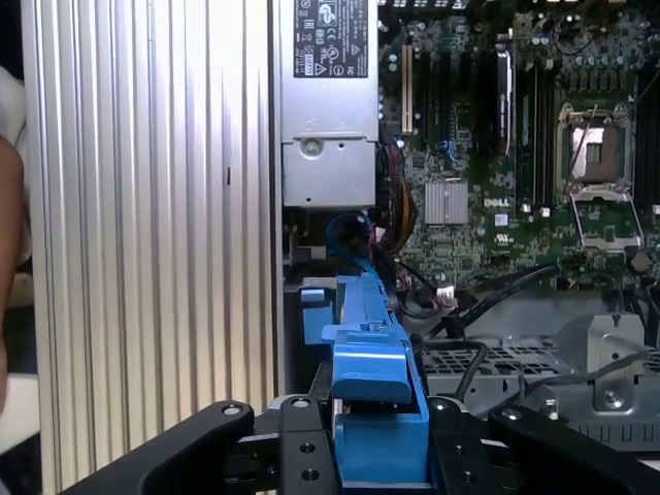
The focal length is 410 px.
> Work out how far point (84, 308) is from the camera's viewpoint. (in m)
0.454 m.
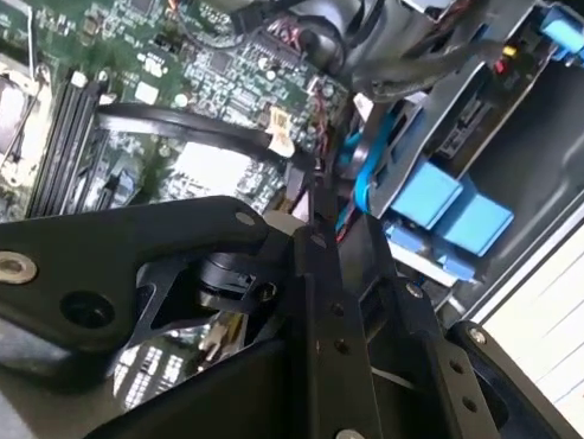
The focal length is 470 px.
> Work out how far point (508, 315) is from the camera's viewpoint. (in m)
0.428 m.
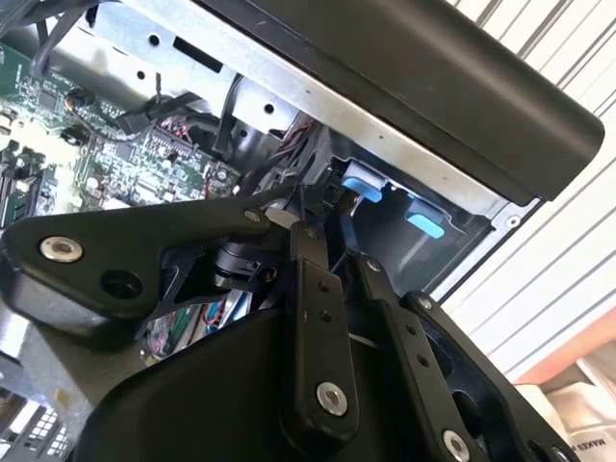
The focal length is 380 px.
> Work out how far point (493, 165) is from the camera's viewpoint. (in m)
0.130 m.
